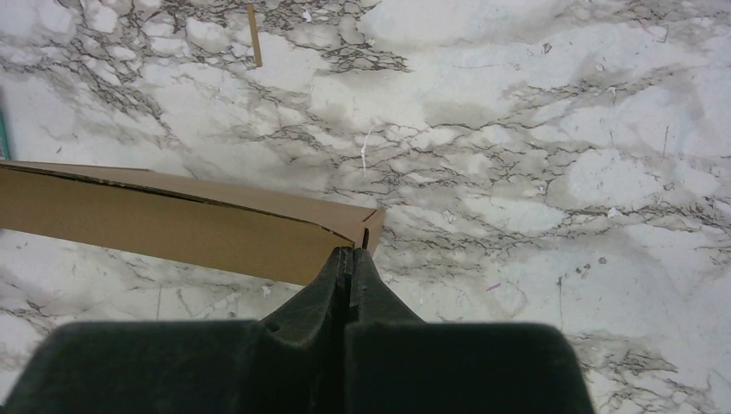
Please estimate the fingertips' distance from the paper box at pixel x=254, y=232.
A. 0.011m
B. 0.023m
C. 0.049m
D. 0.106m
Answer: C.
How far left or right of the fingertips is the small stick at pixel x=257, y=51?
A. 0.083m to the right
B. 0.083m to the left
Answer: B.
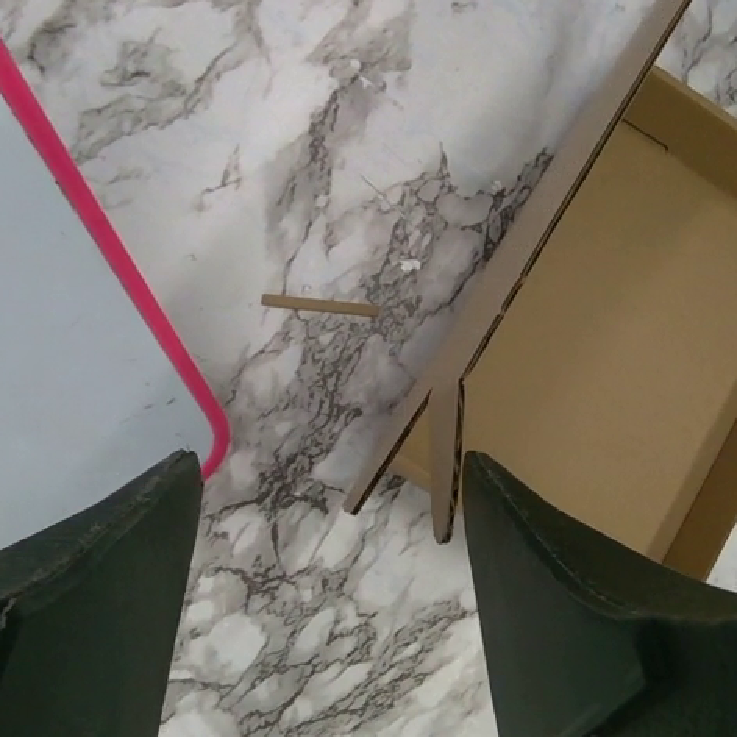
Please estimate the fingertips' distance from the box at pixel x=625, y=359.
A. 0.196m
B. 0.701m
C. 0.371m
Answer: A.
How far left or right of the fingertips is the small wooden stick?
A. 0.028m to the left
B. 0.028m to the right
Answer: A.
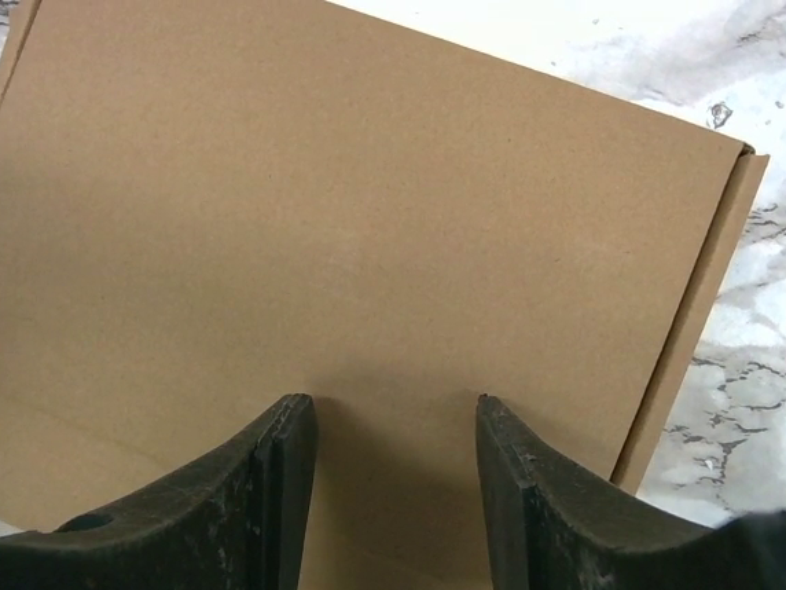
Please estimate the fingertips' distance from the box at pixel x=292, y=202.
A. 0.239m
B. 0.060m
C. 0.119m
D. 0.478m
Answer: B.
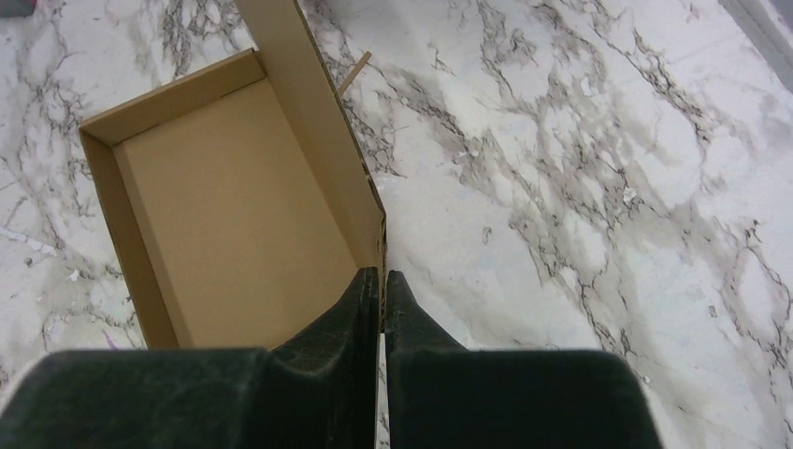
Please estimate the fingertips' distance from the small wooden stick.
A. 0.120m
B. 0.227m
Answer: B.
